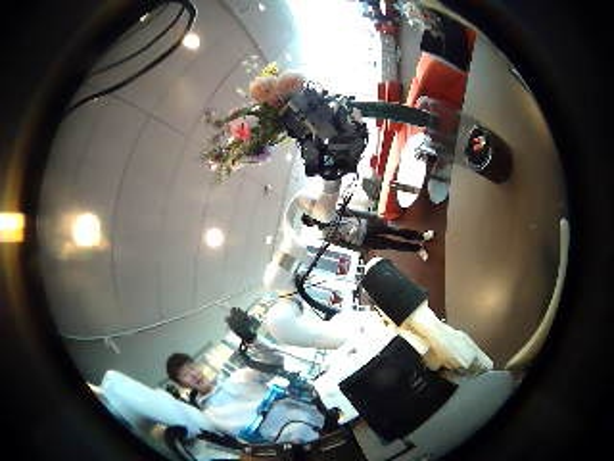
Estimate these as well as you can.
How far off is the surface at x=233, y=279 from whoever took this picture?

2.62 meters

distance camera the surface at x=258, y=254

3.26 meters

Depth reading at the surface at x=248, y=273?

3.07 meters

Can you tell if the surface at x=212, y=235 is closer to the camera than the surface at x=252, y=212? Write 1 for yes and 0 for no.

1

